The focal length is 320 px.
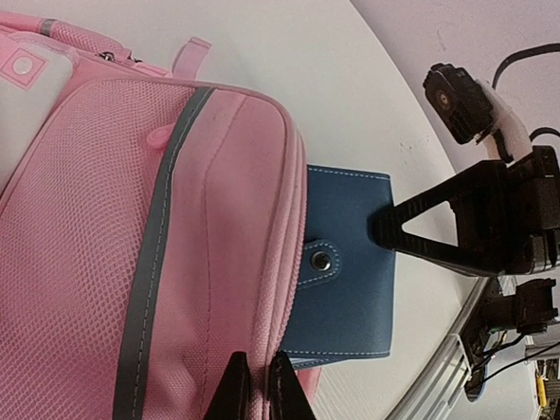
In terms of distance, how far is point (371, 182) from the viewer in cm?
18.3

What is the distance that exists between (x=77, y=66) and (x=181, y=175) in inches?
4.72

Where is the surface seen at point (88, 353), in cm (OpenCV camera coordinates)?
(-8.0, 6.2, 11.1)

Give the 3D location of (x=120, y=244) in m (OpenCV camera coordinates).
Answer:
(-0.072, 0.016, 0.133)

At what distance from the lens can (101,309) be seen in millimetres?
120

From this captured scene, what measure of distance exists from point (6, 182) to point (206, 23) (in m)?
0.337

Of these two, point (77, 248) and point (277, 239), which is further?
point (77, 248)

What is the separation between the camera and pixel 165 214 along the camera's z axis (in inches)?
5.75

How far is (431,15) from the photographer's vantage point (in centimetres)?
52.9

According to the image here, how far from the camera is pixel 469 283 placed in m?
0.516

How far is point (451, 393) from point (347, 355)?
0.388 m

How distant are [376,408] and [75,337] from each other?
1.149 ft

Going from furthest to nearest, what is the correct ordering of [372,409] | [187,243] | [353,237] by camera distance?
[372,409] > [353,237] > [187,243]

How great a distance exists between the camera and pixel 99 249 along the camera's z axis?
0.421 feet

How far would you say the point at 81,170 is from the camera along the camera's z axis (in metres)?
0.139

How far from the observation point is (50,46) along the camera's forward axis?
15.9 centimetres

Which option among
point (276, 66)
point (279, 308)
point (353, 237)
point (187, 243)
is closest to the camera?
point (279, 308)

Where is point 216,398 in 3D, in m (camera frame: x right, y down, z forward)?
(-0.014, 0.045, 0.067)

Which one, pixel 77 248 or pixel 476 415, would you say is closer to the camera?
pixel 77 248

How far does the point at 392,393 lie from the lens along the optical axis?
0.348 m

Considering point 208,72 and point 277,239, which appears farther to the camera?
point 208,72

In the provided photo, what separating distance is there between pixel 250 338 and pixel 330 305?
0.085m

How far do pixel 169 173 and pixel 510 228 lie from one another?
186mm
